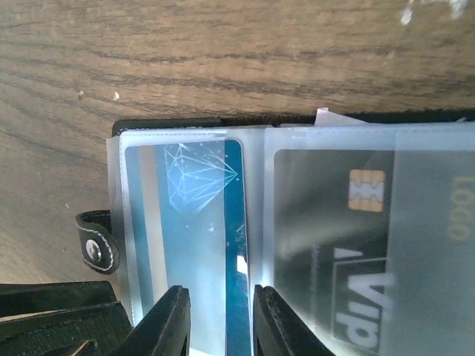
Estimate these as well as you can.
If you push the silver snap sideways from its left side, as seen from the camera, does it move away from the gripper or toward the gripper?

Toward the gripper.

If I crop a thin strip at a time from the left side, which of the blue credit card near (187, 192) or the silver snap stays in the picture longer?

The blue credit card.

